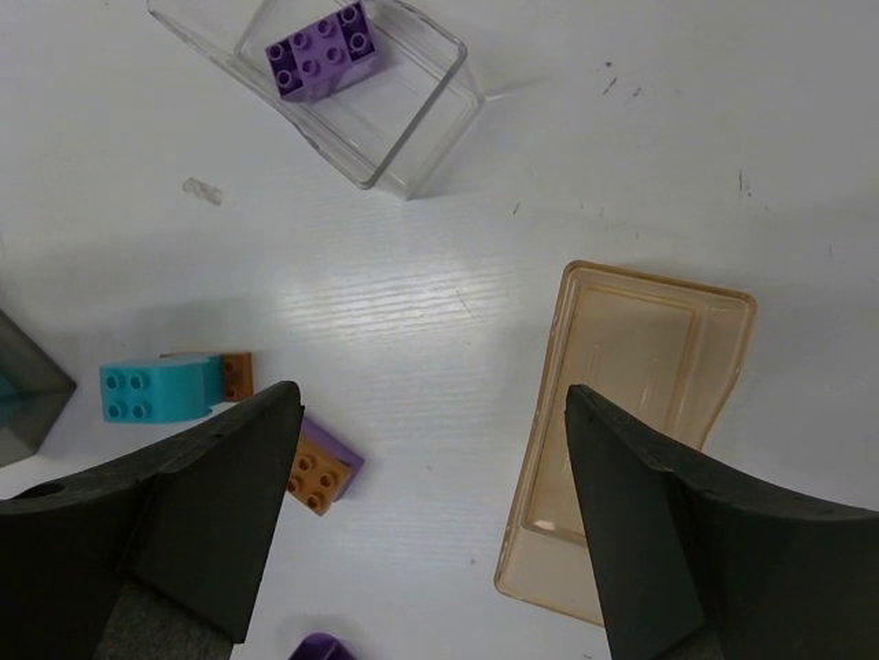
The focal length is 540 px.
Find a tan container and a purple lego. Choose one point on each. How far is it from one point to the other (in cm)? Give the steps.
Tan container: at (657, 343), depth ≈ 29.0 cm
Purple lego: at (327, 55), depth ≈ 29.8 cm
Difference across the image ≈ 24.0 cm
Depth difference = 29.8 − 29.0 = 0.8 cm
Distance = √(difference across the image² + depth difference²) = √(24.0² + 0.8²) = 24.0 cm
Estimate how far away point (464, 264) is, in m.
0.31
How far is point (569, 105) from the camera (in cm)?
29.3
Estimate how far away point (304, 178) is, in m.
0.33
